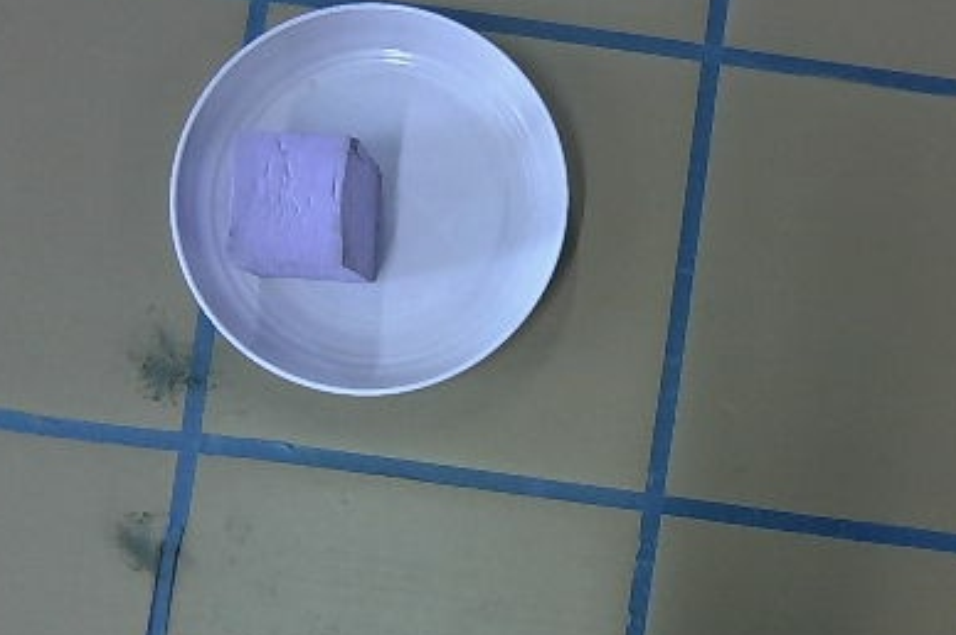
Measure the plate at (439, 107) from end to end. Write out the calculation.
True size: about 19.9 cm
Opposite edges: (171, 199), (567, 199)
Size in the image = 567 - 171 = 396 px
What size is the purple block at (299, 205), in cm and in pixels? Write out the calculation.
True size: about 7.2 cm
Opposite edges: (232, 203), (379, 209)
Size in the image = sqrt((379 - 232)^2 + (209 - 203)^2) = 147 px
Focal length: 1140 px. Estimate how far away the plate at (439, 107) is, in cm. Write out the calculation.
Distance = focal length * true size / size in the image = 1140 * 19.9 / 396 = 57.3 cm
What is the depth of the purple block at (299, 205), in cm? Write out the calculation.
Distance = focal length * true size / size in the image = 1140 * 7.2 / 147 = 55.8 cm
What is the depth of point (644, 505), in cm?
58.9
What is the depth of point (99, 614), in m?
0.581
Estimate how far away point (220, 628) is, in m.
0.581
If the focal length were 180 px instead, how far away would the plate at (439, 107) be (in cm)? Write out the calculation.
Distance = focal length * true size / size in the image = 180 * 19.9 / 396 = 9.0 cm
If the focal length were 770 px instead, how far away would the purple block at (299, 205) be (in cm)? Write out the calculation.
Distance = focal length * true size / size in the image = 770 * 7.2 / 147 = 37.7 cm
